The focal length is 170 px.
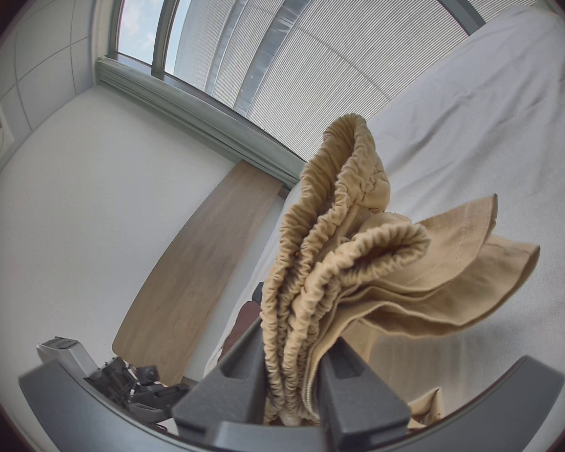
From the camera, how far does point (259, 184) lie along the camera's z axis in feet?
4.162

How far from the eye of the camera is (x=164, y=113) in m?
1.081

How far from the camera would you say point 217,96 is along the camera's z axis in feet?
3.544

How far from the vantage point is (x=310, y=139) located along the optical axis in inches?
42.51

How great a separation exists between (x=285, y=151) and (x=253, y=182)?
0.332m

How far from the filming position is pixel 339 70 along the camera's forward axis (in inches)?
27.08

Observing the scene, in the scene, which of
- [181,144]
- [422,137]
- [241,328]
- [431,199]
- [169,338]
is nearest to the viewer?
[431,199]

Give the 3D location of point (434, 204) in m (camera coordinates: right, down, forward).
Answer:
(0.243, -0.034, 0.212)

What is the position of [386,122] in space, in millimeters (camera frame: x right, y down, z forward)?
(403, -405, 535)

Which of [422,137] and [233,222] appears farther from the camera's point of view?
[233,222]

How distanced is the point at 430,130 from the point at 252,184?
43.96 inches

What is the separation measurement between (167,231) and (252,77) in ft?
3.647

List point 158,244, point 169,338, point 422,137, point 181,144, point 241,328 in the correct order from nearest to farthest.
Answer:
point 422,137, point 241,328, point 169,338, point 158,244, point 181,144

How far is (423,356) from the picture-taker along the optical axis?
0.119m

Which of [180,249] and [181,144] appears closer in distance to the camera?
[180,249]

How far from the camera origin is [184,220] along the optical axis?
38.94 inches

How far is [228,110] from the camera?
112.3 cm

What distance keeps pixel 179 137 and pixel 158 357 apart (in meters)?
1.515

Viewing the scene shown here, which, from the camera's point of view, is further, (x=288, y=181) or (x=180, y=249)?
(x=288, y=181)

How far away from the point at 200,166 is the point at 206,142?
233 millimetres

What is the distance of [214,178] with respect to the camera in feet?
3.944

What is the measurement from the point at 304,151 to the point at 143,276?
1.291 metres

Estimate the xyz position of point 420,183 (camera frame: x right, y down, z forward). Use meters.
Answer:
(0.259, -0.079, 0.258)
